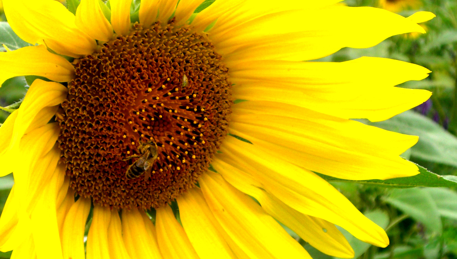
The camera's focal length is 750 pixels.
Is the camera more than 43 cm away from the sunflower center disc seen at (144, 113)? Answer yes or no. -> No.
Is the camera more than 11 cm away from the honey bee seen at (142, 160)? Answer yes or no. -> Yes.
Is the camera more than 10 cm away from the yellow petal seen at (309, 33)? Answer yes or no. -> Yes.
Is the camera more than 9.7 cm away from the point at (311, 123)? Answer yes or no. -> Yes.
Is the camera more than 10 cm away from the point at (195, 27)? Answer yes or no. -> Yes.
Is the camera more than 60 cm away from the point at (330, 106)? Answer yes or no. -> No.
